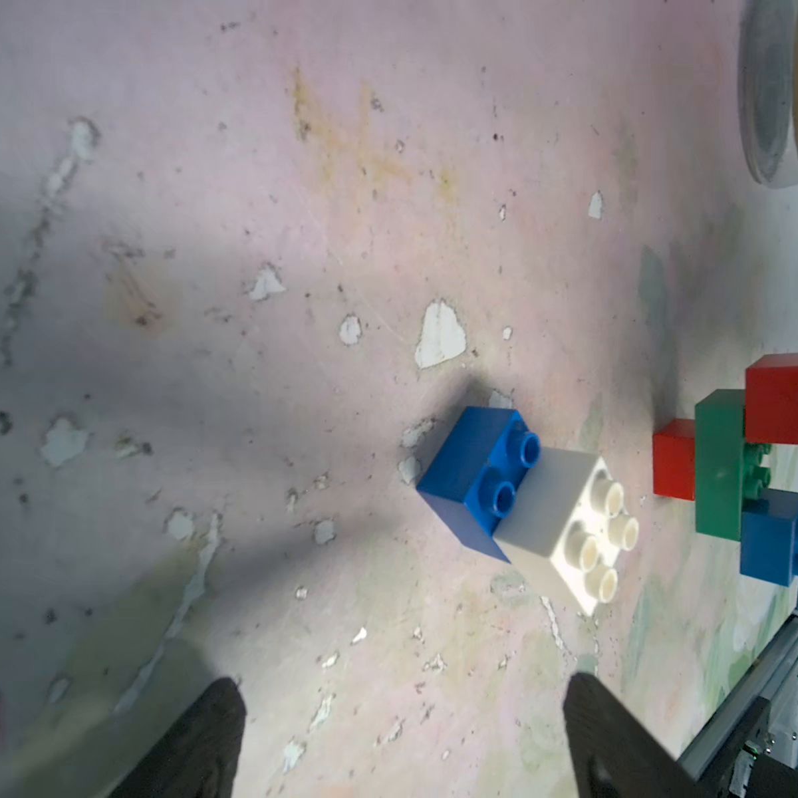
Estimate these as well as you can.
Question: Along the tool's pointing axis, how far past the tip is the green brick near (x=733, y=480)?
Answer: Projected onto the approach axis, the distance from the fingertips to the green brick near (x=733, y=480) comes to 109 mm.

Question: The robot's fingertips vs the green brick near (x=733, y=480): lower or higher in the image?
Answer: In the image, the robot's fingertips appear lower than the green brick near (x=733, y=480).

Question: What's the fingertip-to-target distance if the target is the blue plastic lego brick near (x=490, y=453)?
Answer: The blue plastic lego brick near (x=490, y=453) sits 56 mm from the gripper's fingertips.

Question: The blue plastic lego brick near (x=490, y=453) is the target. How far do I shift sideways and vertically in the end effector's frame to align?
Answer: The sideways and vertical offset from the gripper's axis to the blue plastic lego brick near (x=490, y=453) is 24 mm right and 27 mm up.

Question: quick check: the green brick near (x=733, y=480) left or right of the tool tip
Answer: Aligning the TCP with the green brick near (x=733, y=480) requires a shift to the right.

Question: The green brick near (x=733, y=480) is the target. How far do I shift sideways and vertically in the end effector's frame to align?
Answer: To line the gripper up with the green brick near (x=733, y=480) in its own frame, it should move 151 mm right and 24 mm down.

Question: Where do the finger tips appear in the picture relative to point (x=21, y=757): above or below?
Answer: The finger tips appear above point (x=21, y=757) in the picture.

